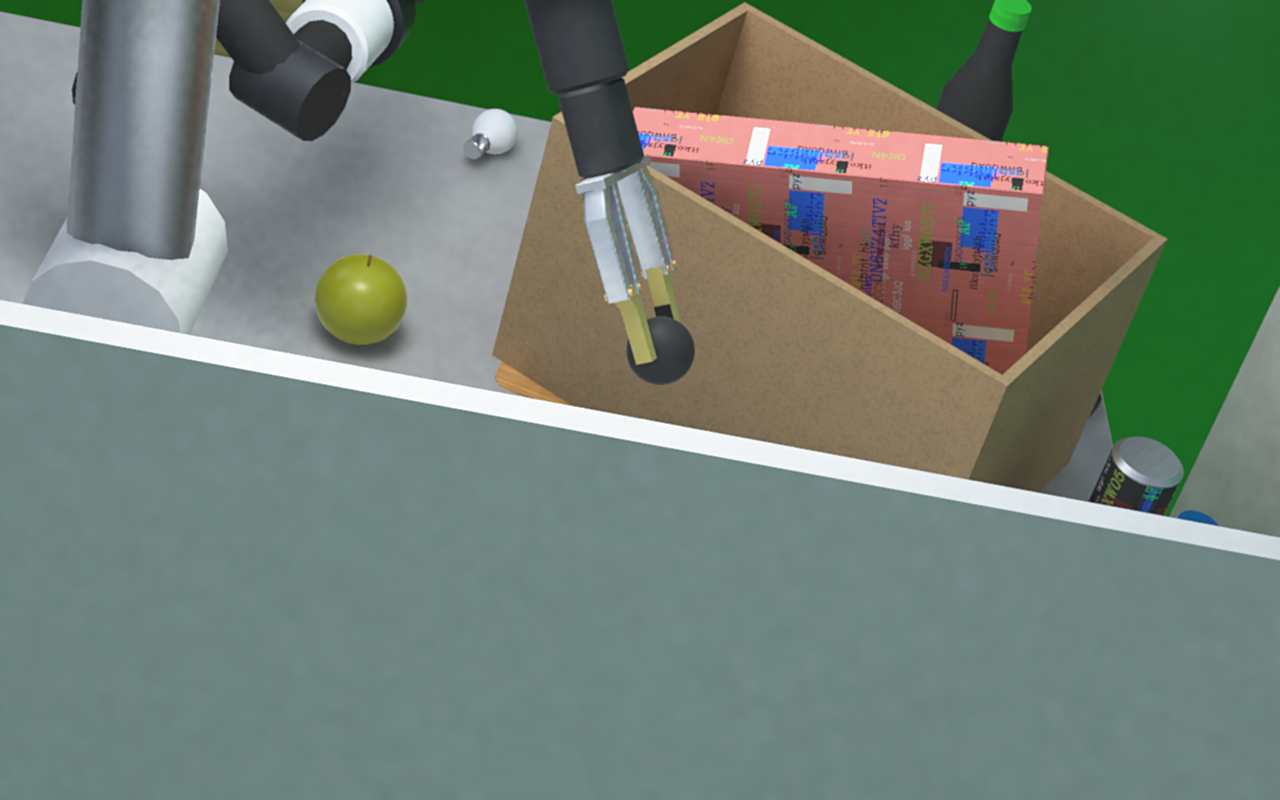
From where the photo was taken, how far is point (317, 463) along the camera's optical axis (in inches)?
58.81

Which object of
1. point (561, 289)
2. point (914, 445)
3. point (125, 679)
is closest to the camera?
point (125, 679)

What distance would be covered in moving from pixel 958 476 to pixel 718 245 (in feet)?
0.756

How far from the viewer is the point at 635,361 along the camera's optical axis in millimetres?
1656

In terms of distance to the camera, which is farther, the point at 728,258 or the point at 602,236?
the point at 728,258

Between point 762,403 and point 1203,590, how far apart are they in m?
0.449

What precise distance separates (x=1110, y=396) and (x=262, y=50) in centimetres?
181.7

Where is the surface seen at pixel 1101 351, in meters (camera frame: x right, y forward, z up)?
(0.340, 1.992, 0.036)

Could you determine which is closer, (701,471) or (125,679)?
(701,471)

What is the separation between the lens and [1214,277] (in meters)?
3.717

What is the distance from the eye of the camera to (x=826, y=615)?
5.132ft

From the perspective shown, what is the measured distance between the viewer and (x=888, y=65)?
3.953 m

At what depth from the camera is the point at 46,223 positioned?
2.045 metres

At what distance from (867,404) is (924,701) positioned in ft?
1.020

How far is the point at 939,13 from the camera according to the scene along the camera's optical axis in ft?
13.480

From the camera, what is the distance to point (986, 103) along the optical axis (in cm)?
220.7

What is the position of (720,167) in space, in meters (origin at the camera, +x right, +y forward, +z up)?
(0.056, 1.890, 0.163)
